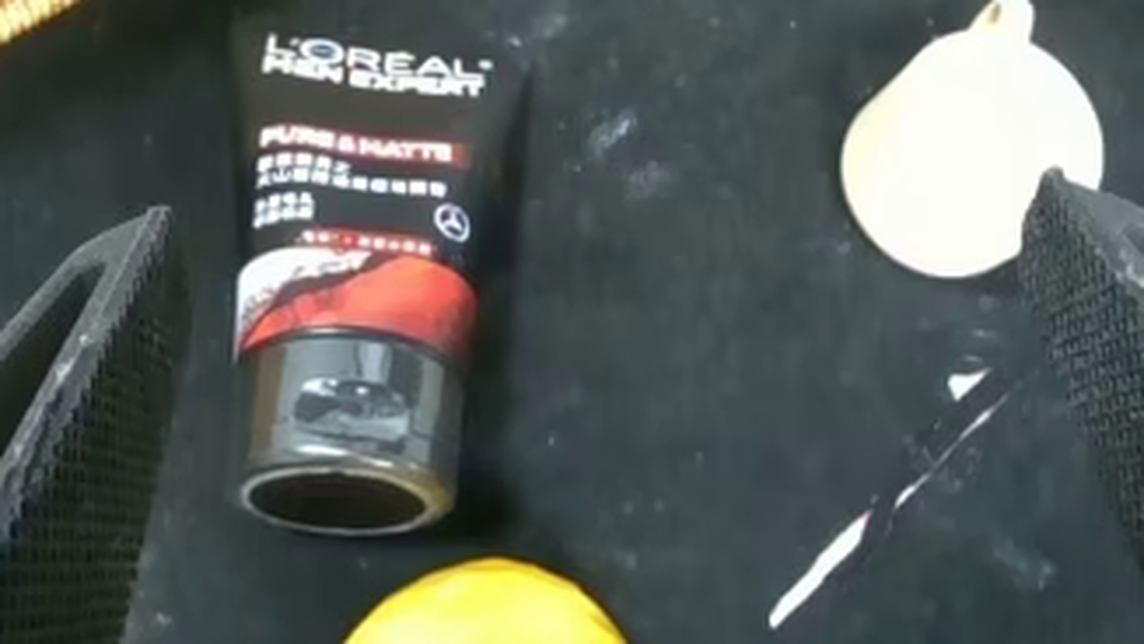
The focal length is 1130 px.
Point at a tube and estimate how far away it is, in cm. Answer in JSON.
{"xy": [376, 120], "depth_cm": 27.1}
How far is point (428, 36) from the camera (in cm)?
29.9
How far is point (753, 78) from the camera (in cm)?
31.3
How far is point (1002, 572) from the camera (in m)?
0.283
